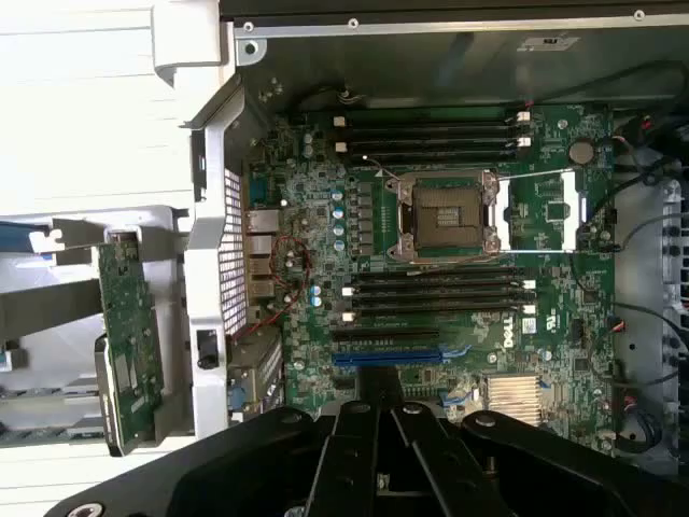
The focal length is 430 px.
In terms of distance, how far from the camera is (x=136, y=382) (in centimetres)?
32.7

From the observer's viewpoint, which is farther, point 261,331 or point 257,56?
point 261,331

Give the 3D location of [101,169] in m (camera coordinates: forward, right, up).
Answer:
(0.379, -0.218, 0.085)

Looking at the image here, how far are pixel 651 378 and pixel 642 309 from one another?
64mm

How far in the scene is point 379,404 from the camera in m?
0.117

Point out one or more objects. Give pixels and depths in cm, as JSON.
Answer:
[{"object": "CPU socket", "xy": [448, 215], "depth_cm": 35.5}, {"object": "motherboard", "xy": [312, 215], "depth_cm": 35.7}]

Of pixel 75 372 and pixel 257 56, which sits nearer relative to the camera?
pixel 257 56

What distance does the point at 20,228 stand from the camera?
1.023 feet

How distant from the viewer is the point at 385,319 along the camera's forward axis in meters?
0.361

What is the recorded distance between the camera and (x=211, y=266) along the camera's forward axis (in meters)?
0.207

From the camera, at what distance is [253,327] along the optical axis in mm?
336

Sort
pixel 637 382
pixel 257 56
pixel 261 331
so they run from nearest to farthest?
pixel 257 56 < pixel 261 331 < pixel 637 382

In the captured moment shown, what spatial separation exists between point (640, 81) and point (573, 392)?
0.251 meters

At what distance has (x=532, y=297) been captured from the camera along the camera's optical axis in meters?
0.357

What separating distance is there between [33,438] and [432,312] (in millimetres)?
372

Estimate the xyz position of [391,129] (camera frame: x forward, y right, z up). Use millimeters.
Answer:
(352, 40, 111)

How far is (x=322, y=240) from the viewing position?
358 mm

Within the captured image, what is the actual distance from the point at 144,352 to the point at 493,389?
0.292 m
